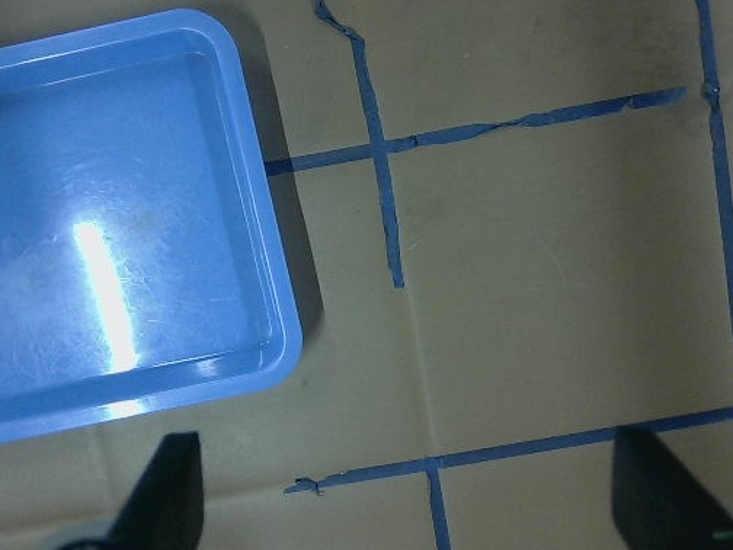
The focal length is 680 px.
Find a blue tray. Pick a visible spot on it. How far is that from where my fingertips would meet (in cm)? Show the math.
Where the fingertips would meet: at (403, 444), depth ~ 16.0 cm
Blue tray: at (86, 265), depth ~ 49.3 cm
Forward = object depth - fingertip depth = 49.3 - 16.0 = 33.3 cm
Right of the fingertips ~ -20.6 cm
Down from the fingertips ~ -1.1 cm
Distance = sqrt(forward**2 + right**2 + down**2) = sqrt(33.3**2 + (-20.6)**2 + (-1.1)**2) = 39.2 cm
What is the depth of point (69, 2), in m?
0.472
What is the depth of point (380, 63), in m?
0.474
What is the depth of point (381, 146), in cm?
48.1
